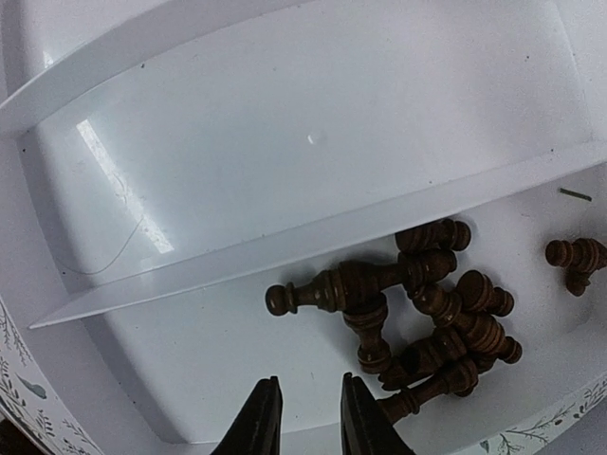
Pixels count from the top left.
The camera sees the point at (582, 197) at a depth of 4.4 inches.
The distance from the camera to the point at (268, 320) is 4.9 inches.
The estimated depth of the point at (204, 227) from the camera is 4.5 inches.
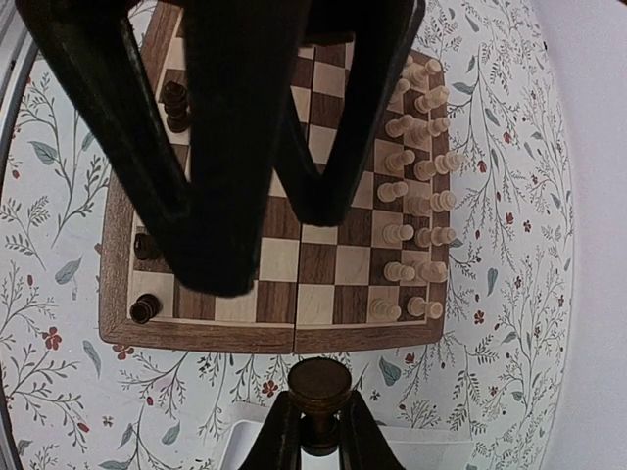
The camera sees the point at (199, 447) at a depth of 9.0 inches.
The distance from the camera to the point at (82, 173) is 8.5 inches.
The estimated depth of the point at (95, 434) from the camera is 7.9 inches.
